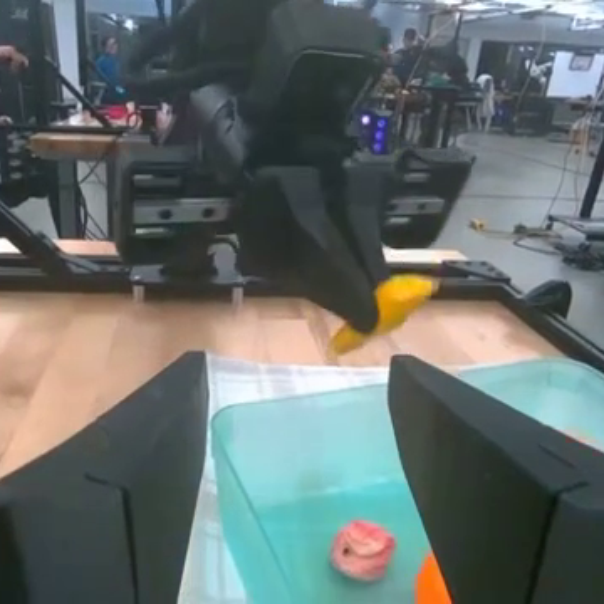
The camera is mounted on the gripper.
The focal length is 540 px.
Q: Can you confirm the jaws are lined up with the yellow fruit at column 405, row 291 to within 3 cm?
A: no
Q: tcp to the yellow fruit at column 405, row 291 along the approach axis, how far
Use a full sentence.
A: The remaining forward travel before the fingers are even with the yellow fruit at column 405, row 291 is 11.1 cm.
